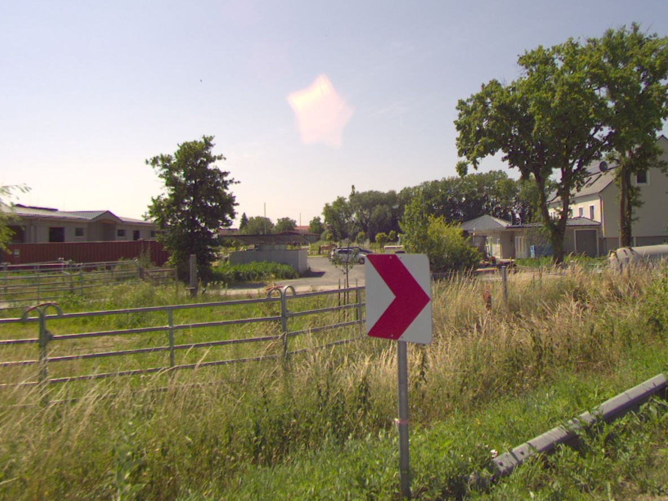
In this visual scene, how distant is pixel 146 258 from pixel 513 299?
81.7ft

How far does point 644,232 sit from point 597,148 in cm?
1576

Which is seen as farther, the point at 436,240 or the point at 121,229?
the point at 121,229

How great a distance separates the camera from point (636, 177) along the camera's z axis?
157ft

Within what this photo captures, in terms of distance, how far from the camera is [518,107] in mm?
36907

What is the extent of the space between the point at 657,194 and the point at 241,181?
1439 inches

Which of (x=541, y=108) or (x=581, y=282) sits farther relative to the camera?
(x=541, y=108)

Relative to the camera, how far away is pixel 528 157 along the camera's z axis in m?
38.3

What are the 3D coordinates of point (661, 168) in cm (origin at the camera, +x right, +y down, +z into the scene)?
(2875, -693, 4774)

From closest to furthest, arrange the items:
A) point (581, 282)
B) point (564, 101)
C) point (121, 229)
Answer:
point (581, 282) < point (564, 101) < point (121, 229)

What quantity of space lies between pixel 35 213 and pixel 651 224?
59.2m

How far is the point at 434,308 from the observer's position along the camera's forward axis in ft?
33.2

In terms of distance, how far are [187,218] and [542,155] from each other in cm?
2457

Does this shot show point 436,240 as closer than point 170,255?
Yes

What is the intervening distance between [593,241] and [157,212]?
37737 millimetres

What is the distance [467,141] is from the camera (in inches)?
1527

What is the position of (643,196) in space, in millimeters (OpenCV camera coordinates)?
(27219, -4508, 48002)

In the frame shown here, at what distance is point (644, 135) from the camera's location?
32.0 metres

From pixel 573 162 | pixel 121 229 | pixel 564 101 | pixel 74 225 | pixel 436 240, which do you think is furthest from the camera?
pixel 121 229

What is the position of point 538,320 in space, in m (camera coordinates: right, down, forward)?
(4.19, 1.37, 11.40)

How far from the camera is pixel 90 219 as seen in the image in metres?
65.3

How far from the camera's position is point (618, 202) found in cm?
4822

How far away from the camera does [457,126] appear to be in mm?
38835
